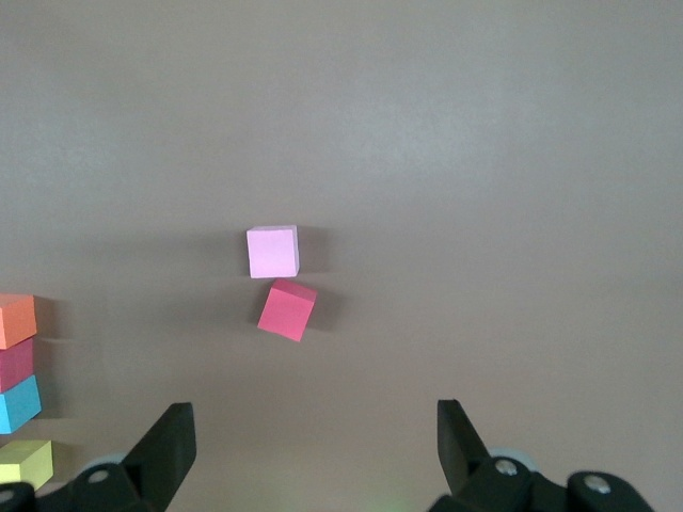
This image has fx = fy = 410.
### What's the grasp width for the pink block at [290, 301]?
about 60 mm

